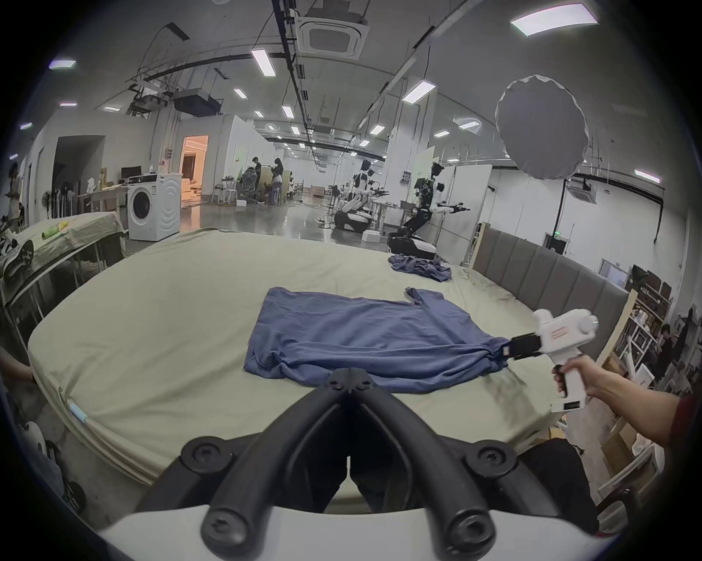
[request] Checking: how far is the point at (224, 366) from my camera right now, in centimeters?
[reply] 28.5 cm
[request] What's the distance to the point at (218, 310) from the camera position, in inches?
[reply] 16.3 in
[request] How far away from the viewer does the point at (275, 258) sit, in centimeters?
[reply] 79.6 cm
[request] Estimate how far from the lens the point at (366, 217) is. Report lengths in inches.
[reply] 178.2 in
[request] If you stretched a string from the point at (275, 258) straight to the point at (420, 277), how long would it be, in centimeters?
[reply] 66.5 cm
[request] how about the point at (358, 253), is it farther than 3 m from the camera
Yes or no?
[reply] No
